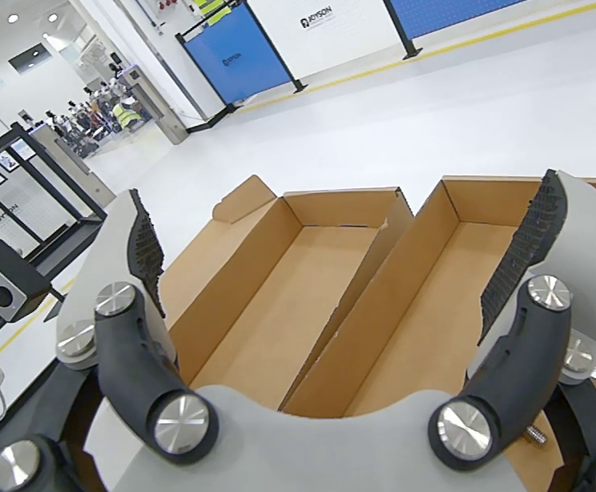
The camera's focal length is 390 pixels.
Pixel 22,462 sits 7 cm from the camera.
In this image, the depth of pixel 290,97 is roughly 370 cm.
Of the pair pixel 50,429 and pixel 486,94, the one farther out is pixel 486,94.
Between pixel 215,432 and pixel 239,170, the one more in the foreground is pixel 215,432.
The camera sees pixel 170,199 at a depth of 341 cm.
